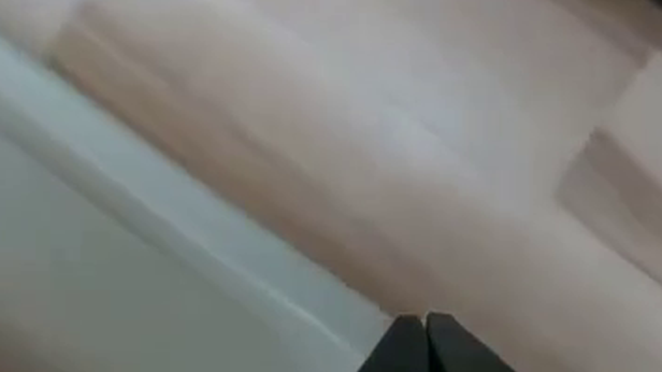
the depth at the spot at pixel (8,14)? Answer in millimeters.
160 mm
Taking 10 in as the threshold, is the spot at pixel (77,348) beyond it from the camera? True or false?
false
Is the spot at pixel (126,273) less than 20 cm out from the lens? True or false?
true
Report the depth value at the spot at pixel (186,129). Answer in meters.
0.151 m
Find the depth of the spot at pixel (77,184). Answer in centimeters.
15.2 cm
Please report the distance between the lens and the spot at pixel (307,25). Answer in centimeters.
15.0 cm
